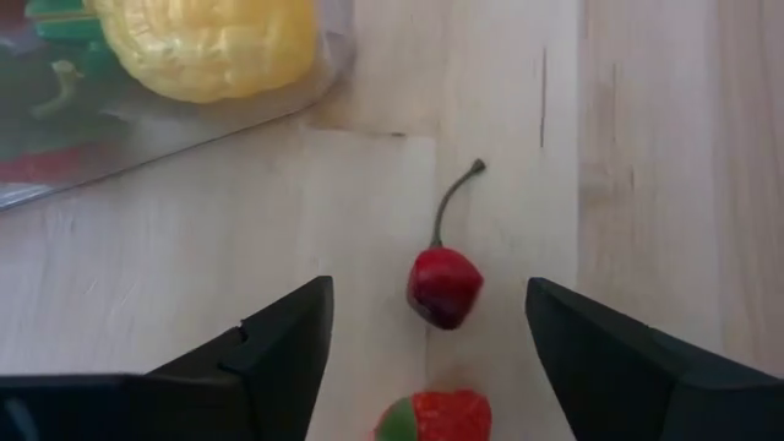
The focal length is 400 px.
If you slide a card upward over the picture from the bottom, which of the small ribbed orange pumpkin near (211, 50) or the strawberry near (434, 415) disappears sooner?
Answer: the strawberry
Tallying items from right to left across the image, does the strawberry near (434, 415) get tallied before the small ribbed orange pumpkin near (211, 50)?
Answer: yes
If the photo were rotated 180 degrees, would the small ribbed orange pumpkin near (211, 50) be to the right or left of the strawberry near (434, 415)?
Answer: right
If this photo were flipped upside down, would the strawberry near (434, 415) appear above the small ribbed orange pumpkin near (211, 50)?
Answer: yes
